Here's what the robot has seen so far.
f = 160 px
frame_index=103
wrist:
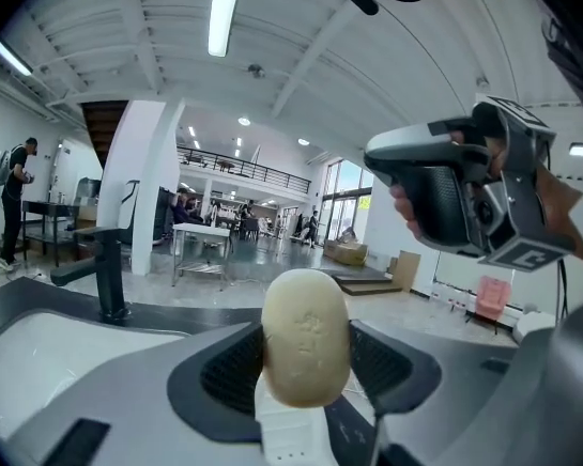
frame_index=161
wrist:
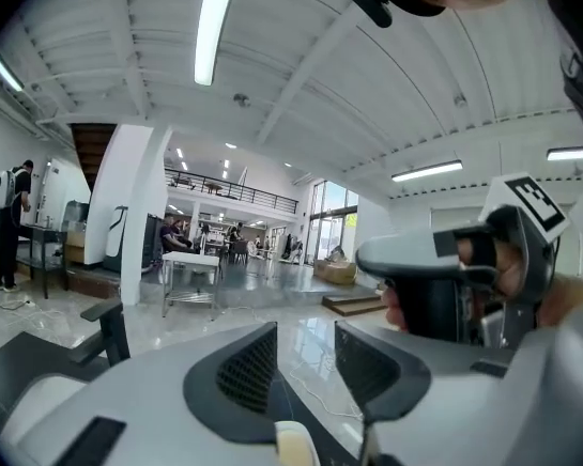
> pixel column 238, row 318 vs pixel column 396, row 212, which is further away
pixel column 396, row 212
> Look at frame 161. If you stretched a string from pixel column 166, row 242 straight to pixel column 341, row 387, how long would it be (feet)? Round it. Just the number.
11
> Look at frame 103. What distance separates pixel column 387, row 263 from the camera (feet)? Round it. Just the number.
13
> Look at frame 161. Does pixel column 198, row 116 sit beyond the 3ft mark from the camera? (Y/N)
Y.
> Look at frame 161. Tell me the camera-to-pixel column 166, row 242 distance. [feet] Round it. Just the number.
9
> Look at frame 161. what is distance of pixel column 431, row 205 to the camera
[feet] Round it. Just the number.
10
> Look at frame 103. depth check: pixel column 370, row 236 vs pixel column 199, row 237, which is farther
pixel column 370, row 236
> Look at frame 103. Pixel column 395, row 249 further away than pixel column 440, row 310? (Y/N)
Y.
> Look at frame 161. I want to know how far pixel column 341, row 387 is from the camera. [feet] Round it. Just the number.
3
